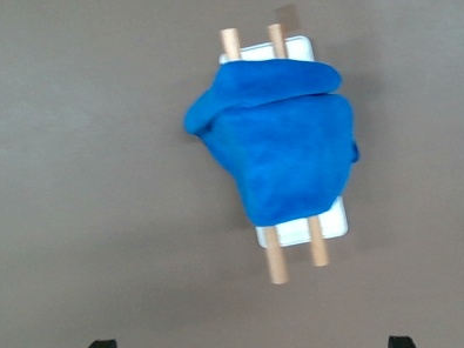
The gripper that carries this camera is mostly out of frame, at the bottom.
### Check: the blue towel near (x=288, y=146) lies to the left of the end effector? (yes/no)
no

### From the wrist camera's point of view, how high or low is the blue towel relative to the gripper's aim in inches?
2.6 up

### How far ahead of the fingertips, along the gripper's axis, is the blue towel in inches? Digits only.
10.3

